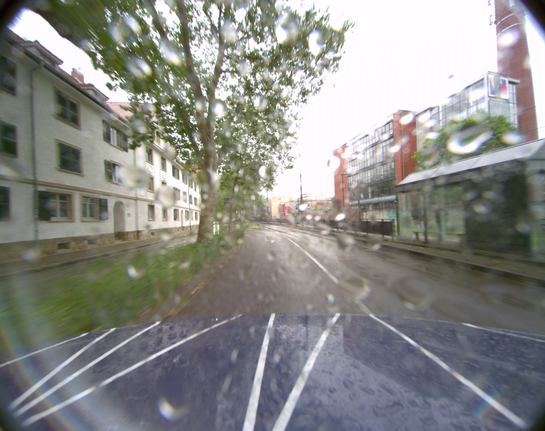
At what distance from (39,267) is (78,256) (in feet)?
8.60

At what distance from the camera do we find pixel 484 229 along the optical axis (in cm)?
576

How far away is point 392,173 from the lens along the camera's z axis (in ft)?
114

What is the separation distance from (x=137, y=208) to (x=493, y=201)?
72.7 ft

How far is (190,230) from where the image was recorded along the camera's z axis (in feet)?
106

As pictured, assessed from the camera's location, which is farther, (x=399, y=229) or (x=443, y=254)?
(x=399, y=229)

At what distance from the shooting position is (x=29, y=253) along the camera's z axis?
933 centimetres

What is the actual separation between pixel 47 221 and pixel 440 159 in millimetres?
34202

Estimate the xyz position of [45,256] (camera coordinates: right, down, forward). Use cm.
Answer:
(-1191, 201, 999)

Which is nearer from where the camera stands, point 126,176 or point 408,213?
point 408,213

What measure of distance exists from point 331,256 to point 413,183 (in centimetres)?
490

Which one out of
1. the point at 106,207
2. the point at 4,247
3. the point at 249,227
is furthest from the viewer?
the point at 249,227

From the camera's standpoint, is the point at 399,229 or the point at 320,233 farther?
the point at 320,233

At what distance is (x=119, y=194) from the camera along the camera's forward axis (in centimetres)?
1533

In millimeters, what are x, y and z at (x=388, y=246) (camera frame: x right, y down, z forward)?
(5389, 1342, 8960)

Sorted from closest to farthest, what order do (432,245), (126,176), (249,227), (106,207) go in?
(432,245) → (106,207) → (126,176) → (249,227)

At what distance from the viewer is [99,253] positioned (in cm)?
1107

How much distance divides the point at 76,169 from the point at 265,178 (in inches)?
492

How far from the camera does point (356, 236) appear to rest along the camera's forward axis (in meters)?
12.3

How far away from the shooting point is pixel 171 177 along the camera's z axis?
81.9ft

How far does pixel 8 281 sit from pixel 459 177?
15525mm

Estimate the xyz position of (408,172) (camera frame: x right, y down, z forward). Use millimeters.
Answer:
(21478, -7106, 30448)

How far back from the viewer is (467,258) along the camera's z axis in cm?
603
